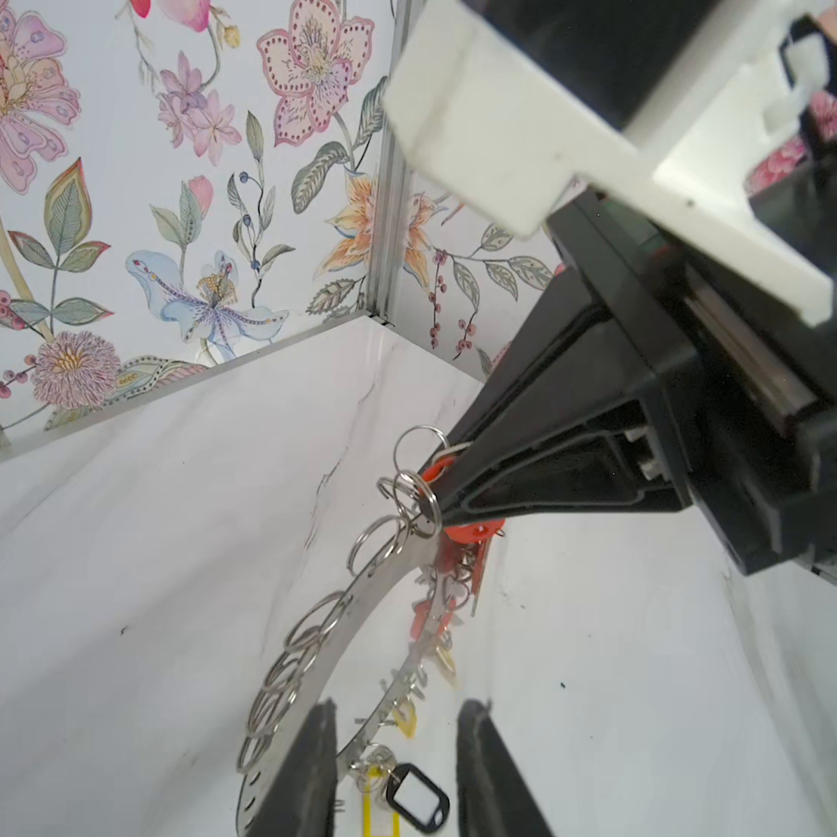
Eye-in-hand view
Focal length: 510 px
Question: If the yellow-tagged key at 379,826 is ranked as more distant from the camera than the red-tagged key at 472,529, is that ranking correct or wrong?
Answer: correct

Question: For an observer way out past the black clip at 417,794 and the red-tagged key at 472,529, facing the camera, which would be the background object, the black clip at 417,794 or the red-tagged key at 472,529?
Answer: the red-tagged key

